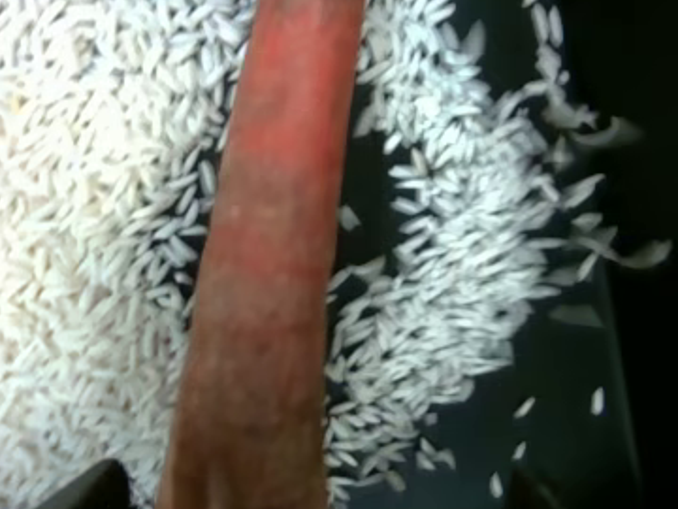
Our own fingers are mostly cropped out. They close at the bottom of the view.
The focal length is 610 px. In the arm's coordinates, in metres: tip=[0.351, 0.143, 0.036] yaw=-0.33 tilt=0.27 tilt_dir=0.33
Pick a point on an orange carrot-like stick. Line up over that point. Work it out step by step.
Orange carrot-like stick: pixel (264, 311)
Spot straight below the gripper: (300, 441)
Offset right in the image ~ -0.006 m
Offset up in the image ~ 0.023 m
Image right, in the arm's axes = (cos(yaw), sin(yaw)) = (cos(-0.33), sin(-0.33)) = (0.946, -0.324)
Image up, in the arm's axes = (-sin(yaw), cos(yaw)) = (0.324, 0.946)
Move = offset right * image right + offset up * image up = -0.006 * (0.946, -0.324) + 0.023 * (0.324, 0.946) = (0.002, 0.024) m
Goal = tip + move = (0.351, 0.143) + (0.002, 0.024) = (0.353, 0.167) m
Distance to move = sqrt(0.002**2 + 0.024**2) = 0.024 m
Already lined up (within 0.02 m)? 0.024 >= 0.02, so no
